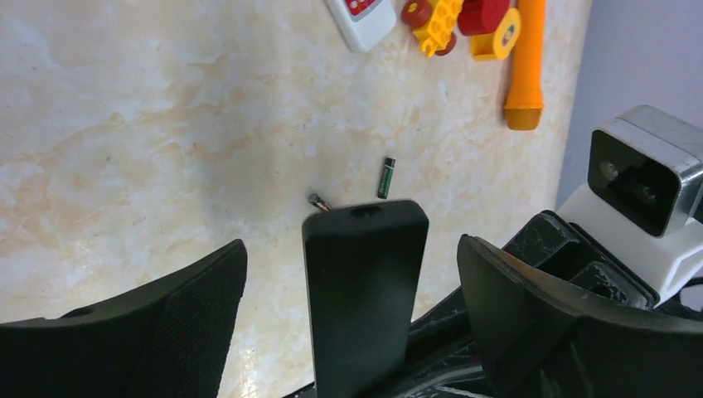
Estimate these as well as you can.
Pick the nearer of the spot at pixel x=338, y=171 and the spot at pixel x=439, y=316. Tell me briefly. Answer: The spot at pixel x=439, y=316 is nearer.
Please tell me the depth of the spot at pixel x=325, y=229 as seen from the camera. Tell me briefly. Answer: About 9.8 centimetres from the camera.
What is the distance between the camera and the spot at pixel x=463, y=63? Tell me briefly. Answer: Looks like 42.0 centimetres.
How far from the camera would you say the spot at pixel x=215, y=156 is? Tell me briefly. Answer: 26.1 centimetres, roughly.
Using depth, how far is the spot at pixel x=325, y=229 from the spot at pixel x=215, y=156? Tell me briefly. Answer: Around 19.3 centimetres, point to point.
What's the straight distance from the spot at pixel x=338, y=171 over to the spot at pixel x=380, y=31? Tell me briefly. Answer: Best guess: 12.8 centimetres.
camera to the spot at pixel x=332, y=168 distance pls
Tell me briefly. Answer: I'd estimate 33.2 centimetres.
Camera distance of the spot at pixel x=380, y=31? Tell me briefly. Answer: Estimated at 31.3 centimetres.
